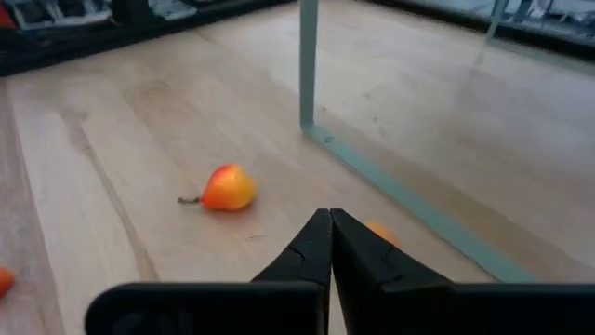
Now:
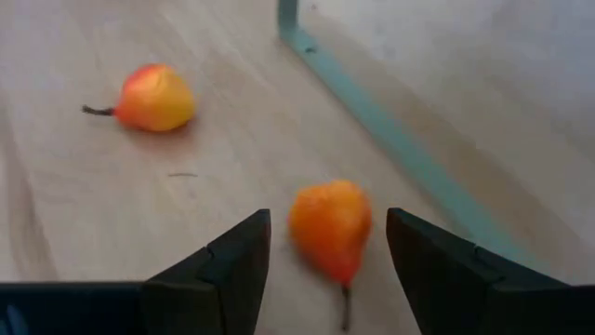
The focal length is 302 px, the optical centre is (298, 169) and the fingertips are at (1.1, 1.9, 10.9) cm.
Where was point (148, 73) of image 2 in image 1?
[226, 171]
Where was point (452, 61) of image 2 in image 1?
[435, 135]
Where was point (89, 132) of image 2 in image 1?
[184, 216]
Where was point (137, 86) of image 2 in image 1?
[219, 180]
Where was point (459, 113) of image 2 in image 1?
[451, 173]
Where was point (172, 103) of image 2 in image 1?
[244, 190]
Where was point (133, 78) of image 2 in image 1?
[215, 175]
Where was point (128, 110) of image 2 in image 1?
[213, 197]
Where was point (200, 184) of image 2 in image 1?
[269, 242]
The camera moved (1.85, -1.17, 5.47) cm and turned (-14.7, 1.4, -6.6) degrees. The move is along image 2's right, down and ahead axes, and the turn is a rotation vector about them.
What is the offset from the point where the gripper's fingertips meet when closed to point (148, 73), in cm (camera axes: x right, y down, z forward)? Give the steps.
Match in image 1: (226, 171)
Lens distortion: small
With the camera's turn undone = (226, 171) rotated by (14.7, -1.4, 6.6) degrees = (220, 83)
Parallax in x = 220 - 148 = 72 px
Pixels from centre = 220 - 298 = -78 px
Depth = (focal length · move right - pixels from centre · move ahead) / parallax = (302 · 1.85 - (-78) · 5.47) / 72 = (558.7 - (-426.66)) / 72 = 985.36 / 72 = 13.7 cm
Right of the camera = (x - centre x) · depth / focal length = (148 - 298) · 13.7 / 302 = -6.8 cm
Down from the camera = (y - centre y) · depth / focal length = (73 - 169) · 13.7 / 302 = -4.4 cm
From the fingertips = (right, down, depth) - fingertips = (-6.8, -4.4, 13.7) - (1.1, 1.9, 10.9) = (-7.9, -6.3, 2.8) cm
Between the fingers? no
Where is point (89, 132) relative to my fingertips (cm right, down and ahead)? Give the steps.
Match in image 1: (184, 216)
Lens distortion: small
With the camera's turn undone = (184, 216) rotated by (14.7, -1.4, 6.6) degrees = (175, 124)
Parallax in x = 175 - 89 = 86 px
Pixels from centre = 175 - 298 = -123 px
Depth = (focal length · move right - pixels from centre · move ahead) / parallax = (302 · 1.85 - (-123) · 5.47) / 86 = (558.7 - (-672.81)) / 86 = 1231.51 / 86 = 14.3 cm
Right of the camera = (x - centre x) · depth / focal length = (89 - 298) · 14.3 / 302 = -9.9 cm
Down from the camera = (y - centre y) · depth / focal length = (132 - 169) · 14.3 / 302 = -1.8 cm
From the fingertips = (right, down, depth) - fingertips = (-9.9, -1.8, 14.3) - (1.1, 1.9, 10.9) = (-11.0, -3.7, 3.4) cm
Between the fingers? no
